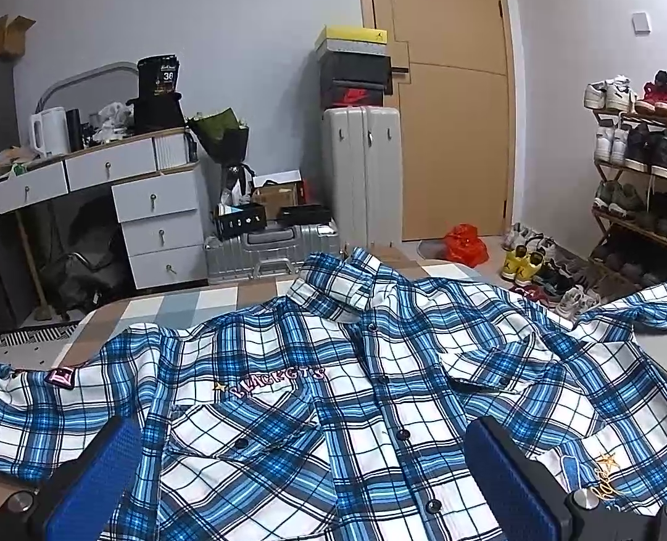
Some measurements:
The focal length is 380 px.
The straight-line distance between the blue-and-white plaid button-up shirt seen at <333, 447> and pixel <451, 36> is 224 cm.
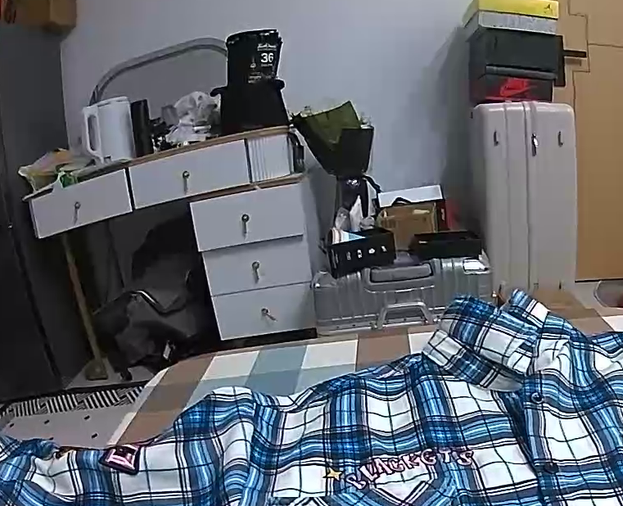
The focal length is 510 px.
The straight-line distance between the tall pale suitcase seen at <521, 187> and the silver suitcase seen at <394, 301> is 53 cm.
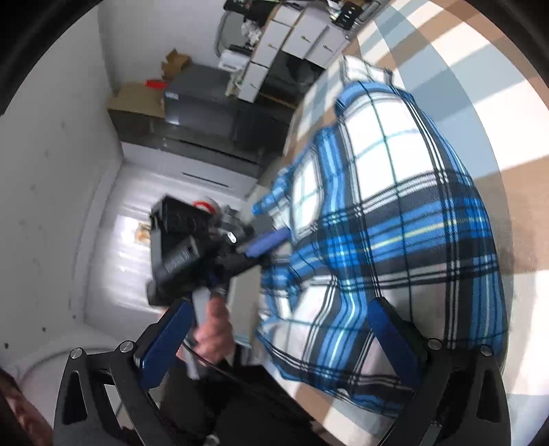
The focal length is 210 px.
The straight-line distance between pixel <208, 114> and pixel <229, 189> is 159 cm.
